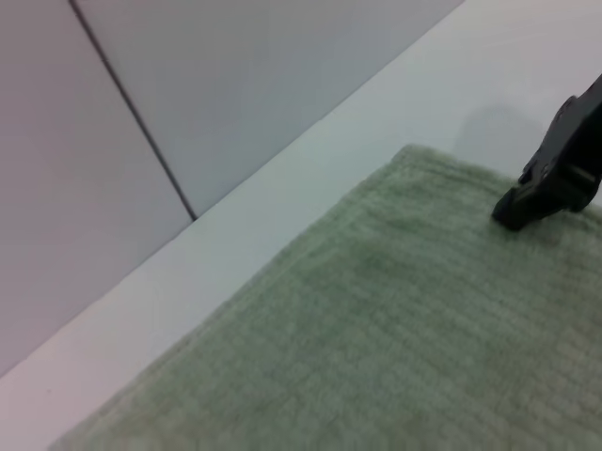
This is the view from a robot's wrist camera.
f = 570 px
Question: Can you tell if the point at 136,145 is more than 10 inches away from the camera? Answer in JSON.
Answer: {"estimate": true}

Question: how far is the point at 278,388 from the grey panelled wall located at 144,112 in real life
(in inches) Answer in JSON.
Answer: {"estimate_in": 8.0}

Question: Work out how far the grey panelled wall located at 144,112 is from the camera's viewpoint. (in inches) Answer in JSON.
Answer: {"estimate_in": 15.3}

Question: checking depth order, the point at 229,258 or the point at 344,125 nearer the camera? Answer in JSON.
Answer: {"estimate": "point at 229,258"}

